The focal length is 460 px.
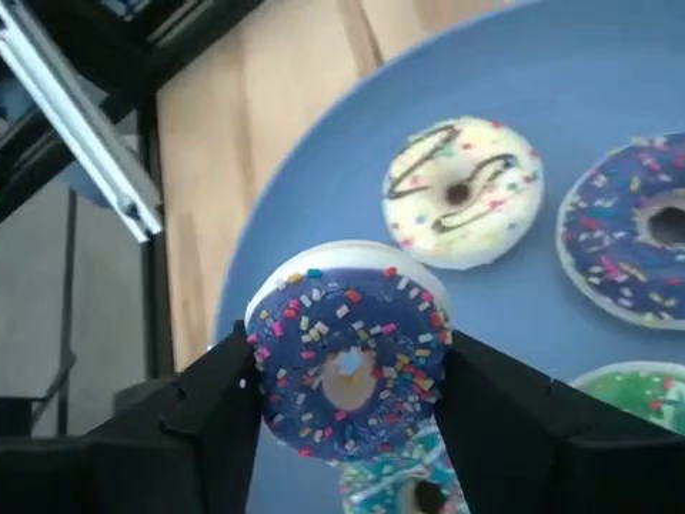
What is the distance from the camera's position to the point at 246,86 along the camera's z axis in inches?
9.92

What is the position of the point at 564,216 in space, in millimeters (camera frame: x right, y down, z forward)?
(59, -11, 131)

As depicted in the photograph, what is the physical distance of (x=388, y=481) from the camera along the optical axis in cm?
13.0

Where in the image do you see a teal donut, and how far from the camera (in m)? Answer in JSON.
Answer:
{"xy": [404, 491], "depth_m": 0.129}

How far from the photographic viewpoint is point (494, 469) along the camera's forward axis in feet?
0.253

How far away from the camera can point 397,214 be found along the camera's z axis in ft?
0.494

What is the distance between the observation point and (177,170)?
262mm

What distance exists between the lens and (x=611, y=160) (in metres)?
0.126

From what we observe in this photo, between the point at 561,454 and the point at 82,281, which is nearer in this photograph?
the point at 561,454

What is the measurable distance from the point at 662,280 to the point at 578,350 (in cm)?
2.9

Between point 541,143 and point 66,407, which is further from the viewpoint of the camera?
point 66,407

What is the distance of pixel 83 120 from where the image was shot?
0.233 m

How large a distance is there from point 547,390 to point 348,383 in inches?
1.36

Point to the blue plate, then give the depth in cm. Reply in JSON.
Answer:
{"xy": [313, 214], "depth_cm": 17.7}

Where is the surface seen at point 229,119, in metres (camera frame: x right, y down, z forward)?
(-0.063, -0.076, 0.251)

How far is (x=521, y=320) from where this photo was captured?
0.141 meters

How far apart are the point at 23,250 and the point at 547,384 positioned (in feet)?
7.437

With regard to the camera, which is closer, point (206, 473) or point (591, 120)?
point (206, 473)

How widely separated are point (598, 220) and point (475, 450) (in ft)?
0.239
